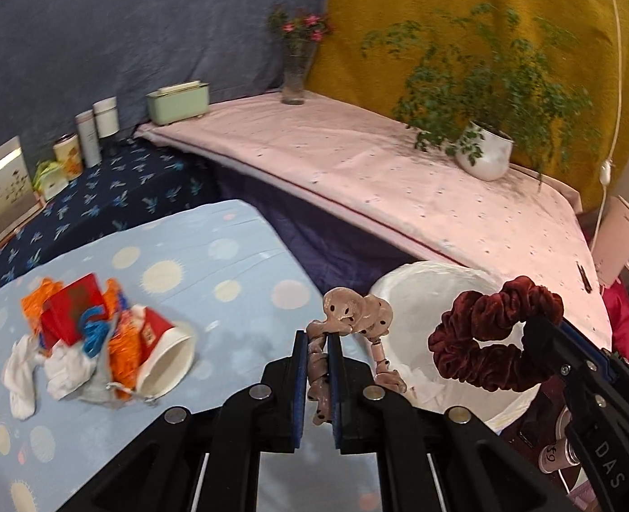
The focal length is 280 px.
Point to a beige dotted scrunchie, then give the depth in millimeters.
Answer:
(355, 318), 129 millimeters

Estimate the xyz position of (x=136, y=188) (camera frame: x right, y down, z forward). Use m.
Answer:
(-0.437, -0.169, 0.569)

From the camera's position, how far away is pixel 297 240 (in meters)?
0.794

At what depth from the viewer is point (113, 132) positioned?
26.80 inches

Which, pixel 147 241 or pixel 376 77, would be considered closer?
pixel 147 241

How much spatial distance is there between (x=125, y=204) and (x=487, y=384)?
0.734 m

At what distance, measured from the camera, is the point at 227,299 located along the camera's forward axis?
0.324 m

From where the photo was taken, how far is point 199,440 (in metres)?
0.061

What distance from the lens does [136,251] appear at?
0.366 m

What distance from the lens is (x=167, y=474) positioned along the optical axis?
0.137 feet

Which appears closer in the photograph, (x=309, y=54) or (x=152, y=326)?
(x=152, y=326)

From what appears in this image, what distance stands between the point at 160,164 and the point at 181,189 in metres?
0.100

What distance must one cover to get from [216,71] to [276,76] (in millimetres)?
312

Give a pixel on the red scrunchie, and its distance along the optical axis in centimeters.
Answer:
(492, 334), 12.3 centimeters

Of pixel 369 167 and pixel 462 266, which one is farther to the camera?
pixel 369 167

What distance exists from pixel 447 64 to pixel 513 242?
0.583 meters

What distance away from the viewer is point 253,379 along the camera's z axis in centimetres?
25.3

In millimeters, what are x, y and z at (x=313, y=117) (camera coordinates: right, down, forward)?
(-5, -458, 840)

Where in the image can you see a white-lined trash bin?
(411,289)

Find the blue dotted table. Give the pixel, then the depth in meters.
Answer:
[208, 280], 0.343 meters

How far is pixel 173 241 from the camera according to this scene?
1.279 ft
